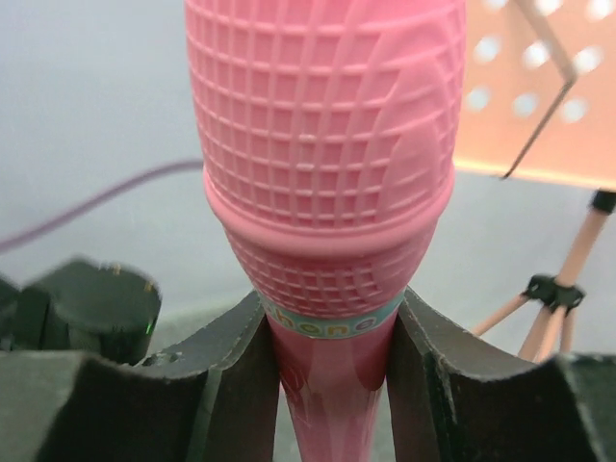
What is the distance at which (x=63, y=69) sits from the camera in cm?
55.8

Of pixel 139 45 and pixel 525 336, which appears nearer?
pixel 139 45

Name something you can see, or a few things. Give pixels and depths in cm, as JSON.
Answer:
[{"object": "microphone", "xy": [326, 144], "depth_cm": 5.5}, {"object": "music stand", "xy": [605, 77], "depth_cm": 33.9}]

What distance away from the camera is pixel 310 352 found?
9.7 cm

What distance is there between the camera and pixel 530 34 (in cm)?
34.3

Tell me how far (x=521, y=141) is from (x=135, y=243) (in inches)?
24.09

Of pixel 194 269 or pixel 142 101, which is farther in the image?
pixel 194 269

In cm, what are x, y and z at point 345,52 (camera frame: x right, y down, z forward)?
(0.4, -2.1, 4.9)

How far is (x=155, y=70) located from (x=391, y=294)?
2.101 feet

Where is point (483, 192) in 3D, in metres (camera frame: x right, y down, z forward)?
(0.329, -0.071, 0.756)

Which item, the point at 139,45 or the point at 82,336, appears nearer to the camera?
the point at 82,336

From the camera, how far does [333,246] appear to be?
0.065 meters

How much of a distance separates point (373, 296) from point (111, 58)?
627 millimetres

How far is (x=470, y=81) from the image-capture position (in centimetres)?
36.5

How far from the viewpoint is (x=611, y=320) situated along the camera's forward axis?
1.995 ft

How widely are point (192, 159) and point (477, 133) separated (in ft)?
1.616

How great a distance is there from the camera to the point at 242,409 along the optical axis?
76 millimetres

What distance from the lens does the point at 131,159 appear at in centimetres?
66.0
